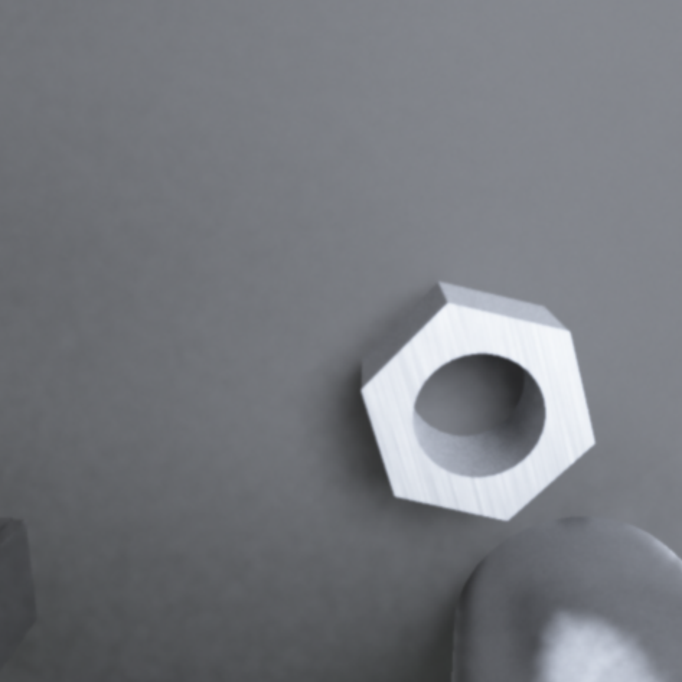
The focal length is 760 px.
Q1. What's the camera's distance to the nut at (493, 454)? A rough figure will do.
A1. It's about 15 cm away.

Q2. From the nut at (493, 454), how far is the spot at (594, 205)? A rough figure will do.
A2. 5 cm or so.

Q3. how far apart the spot at (379, 565) and the spot at (36, 339)
A rough figure will do.
A3. 9 cm or so.

Q4. Please tell me the depth of the spot at (49, 229) as seen from the camera. A rough figure will do.
A4. Around 15 cm.

